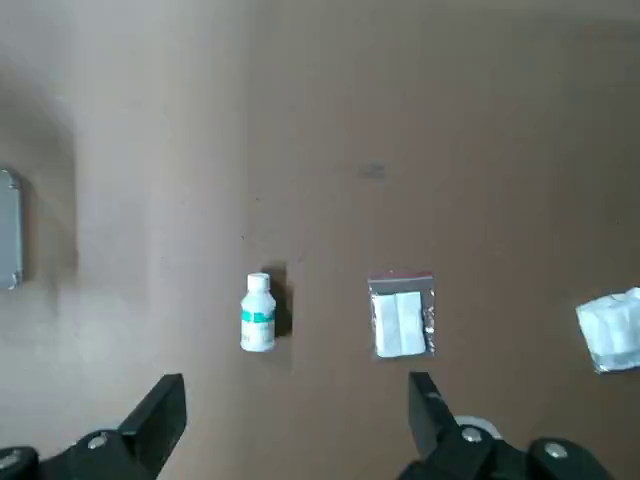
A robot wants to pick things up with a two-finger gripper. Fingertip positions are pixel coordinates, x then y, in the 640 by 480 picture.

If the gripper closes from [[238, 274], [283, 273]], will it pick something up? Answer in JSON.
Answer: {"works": false, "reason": "off_balance"}

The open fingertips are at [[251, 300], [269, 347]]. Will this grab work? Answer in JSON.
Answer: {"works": false, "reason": "finger_hits_object"}

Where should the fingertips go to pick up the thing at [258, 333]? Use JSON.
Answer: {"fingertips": [[237, 307], [283, 309]]}

